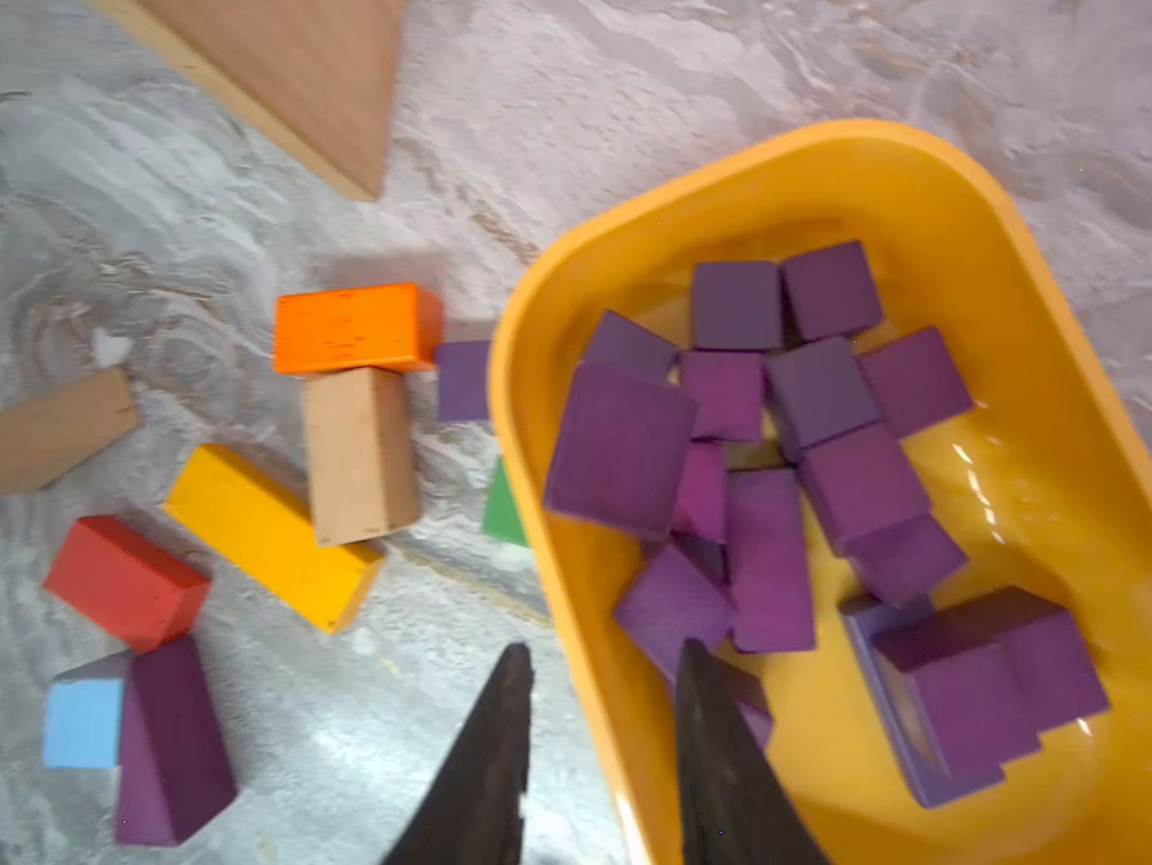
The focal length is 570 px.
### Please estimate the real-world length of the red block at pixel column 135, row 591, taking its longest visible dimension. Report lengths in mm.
63 millimetres

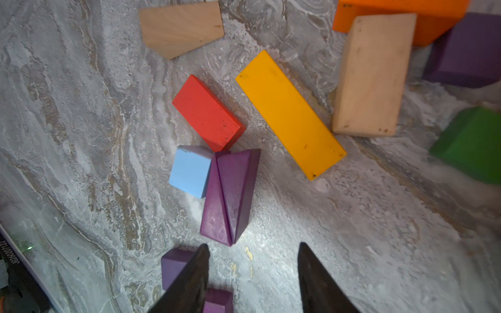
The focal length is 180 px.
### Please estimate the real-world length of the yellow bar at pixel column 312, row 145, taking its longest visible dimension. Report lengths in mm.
89 millimetres

